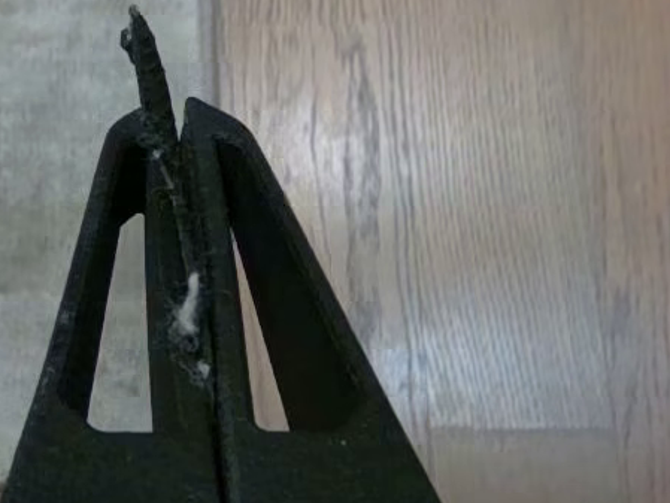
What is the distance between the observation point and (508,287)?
2.408ft

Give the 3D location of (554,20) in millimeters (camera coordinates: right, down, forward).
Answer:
(160, -177, 784)

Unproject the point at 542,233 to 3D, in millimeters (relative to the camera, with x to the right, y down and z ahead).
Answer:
(141, -15, 747)

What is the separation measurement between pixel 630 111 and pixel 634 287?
132mm

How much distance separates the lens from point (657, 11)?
0.803 metres

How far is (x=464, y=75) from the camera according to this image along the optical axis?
0.759 metres

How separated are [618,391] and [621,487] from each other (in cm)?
6.3

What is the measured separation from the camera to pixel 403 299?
2.350 feet

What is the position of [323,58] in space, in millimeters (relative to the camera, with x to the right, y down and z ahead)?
(-11, -144, 738)

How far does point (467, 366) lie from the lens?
2.352 feet

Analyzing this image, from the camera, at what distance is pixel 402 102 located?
0.744 m

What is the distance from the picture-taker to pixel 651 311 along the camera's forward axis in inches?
29.68

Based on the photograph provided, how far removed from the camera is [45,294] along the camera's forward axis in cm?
64.7

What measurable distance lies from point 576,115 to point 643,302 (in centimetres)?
14.1

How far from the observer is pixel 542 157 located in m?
0.759
